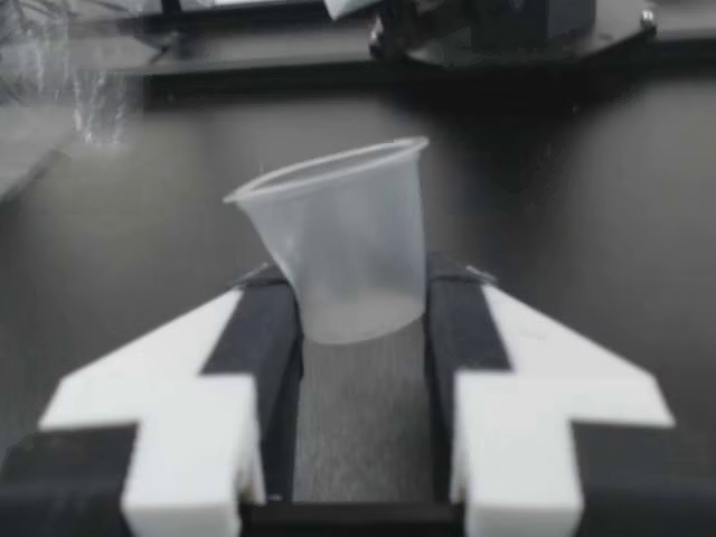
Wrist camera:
Operator: What is the depth value of the spot at pixel x=537, y=248? A rough figure will do.
Robot: Roughly 34 centimetres.
Operator: the camera and the spot at pixel x=345, y=44 more than 37 centimetres apart?
Robot: Yes.
Operator: What's the depth of the spot at pixel x=424, y=118 in this frame? A rough figure will do.
Robot: Roughly 48 centimetres.
Operator: What's the distance from my viewpoint to the spot at pixel x=441, y=220? A rough figure will do.
Robot: Roughly 37 centimetres.
